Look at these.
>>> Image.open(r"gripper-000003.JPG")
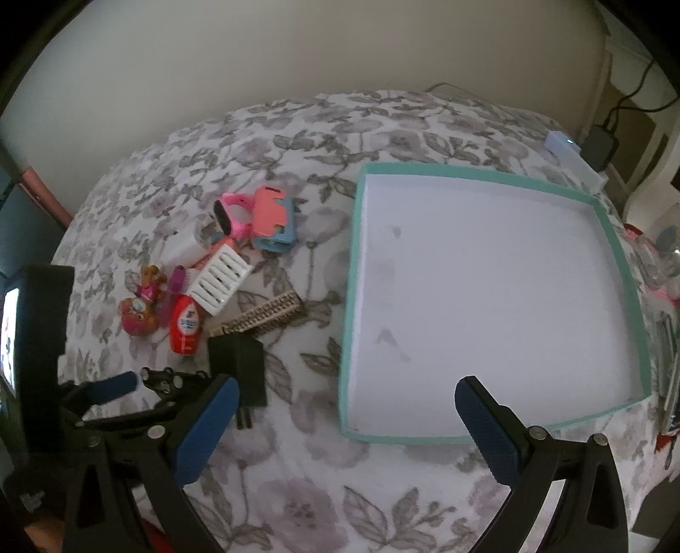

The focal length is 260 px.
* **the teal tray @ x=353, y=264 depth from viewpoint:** 18 cm
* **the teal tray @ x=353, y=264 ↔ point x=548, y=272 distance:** 18 cm
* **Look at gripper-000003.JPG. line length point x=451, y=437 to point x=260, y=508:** 15 cm
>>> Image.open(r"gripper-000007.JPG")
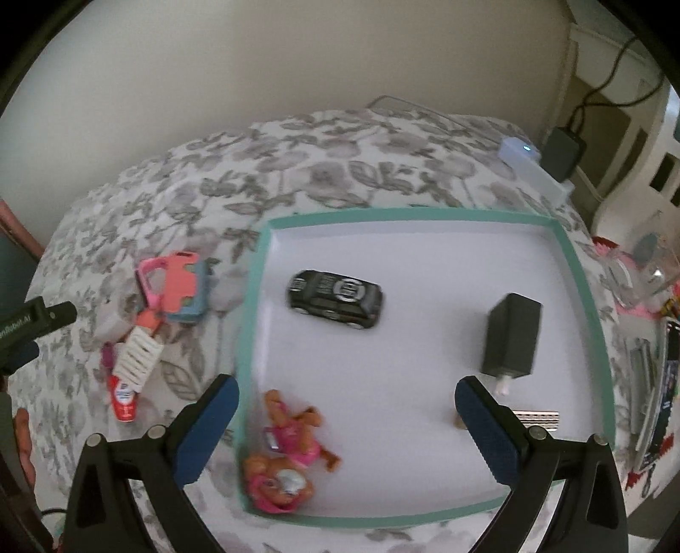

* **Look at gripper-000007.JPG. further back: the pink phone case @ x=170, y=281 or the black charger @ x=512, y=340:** the pink phone case
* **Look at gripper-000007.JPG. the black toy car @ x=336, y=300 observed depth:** 18 cm
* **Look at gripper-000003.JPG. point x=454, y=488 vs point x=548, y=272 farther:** point x=548, y=272
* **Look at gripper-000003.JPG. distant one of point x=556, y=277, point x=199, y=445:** point x=556, y=277
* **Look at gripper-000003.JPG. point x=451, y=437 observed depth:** 14 cm
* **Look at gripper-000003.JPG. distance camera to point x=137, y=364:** 21 cm
